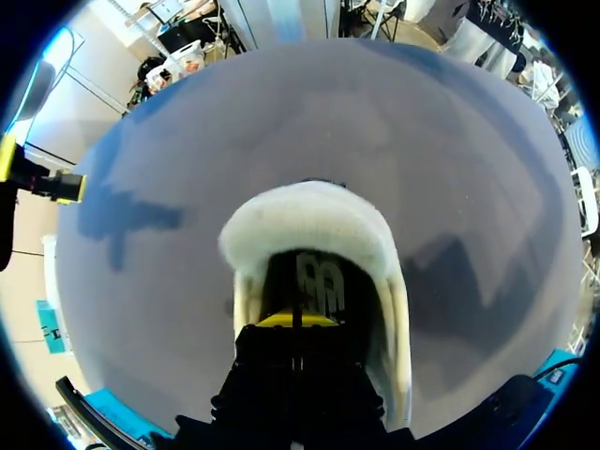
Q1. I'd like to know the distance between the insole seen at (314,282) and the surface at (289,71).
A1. 24 cm

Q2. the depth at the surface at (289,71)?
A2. 19 cm

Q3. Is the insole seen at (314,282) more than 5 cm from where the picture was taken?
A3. yes

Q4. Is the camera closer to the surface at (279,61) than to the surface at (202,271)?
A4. no

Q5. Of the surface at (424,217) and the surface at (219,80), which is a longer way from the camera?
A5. the surface at (219,80)

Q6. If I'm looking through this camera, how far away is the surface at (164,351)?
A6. 17 cm

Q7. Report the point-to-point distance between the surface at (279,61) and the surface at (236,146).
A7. 15 cm

